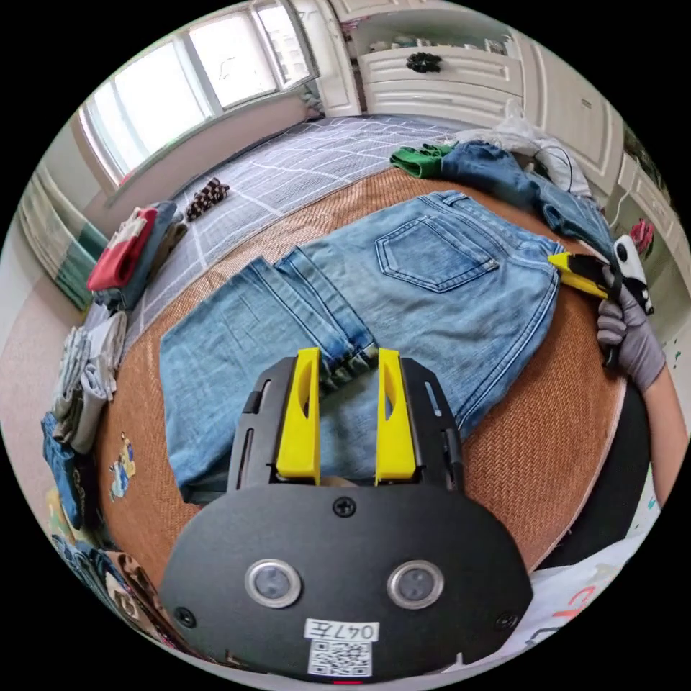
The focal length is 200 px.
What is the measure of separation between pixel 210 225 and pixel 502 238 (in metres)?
1.09

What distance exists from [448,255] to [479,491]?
0.43 metres

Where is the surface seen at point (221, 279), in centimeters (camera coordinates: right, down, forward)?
(-35.1, -20.0, 48.2)

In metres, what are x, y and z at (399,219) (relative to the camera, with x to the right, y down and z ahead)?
(0.131, -0.328, 0.432)

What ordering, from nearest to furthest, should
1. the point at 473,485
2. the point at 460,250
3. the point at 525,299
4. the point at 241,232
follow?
the point at 473,485 < the point at 525,299 < the point at 460,250 < the point at 241,232

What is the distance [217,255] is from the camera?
0.54 metres

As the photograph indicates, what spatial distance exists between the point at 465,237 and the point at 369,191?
0.39 metres

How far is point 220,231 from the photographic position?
627 millimetres

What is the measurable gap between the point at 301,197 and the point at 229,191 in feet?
2.49

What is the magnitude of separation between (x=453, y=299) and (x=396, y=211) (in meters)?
0.31

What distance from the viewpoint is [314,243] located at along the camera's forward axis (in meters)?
0.42

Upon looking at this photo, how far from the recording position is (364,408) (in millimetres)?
250

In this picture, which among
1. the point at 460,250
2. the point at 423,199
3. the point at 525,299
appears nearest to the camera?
the point at 525,299

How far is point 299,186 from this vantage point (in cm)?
68.7

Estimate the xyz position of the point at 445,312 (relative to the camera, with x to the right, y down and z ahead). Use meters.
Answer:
(0.163, -0.064, 0.308)

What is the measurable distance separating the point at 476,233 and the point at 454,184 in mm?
364

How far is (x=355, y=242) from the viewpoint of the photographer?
416mm

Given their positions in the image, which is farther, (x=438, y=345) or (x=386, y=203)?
(x=386, y=203)

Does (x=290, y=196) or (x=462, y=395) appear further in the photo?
(x=290, y=196)

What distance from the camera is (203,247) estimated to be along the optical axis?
60.0cm

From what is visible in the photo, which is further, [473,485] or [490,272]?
[490,272]

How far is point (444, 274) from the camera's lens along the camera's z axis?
34.7 cm

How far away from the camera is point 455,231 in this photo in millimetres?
384
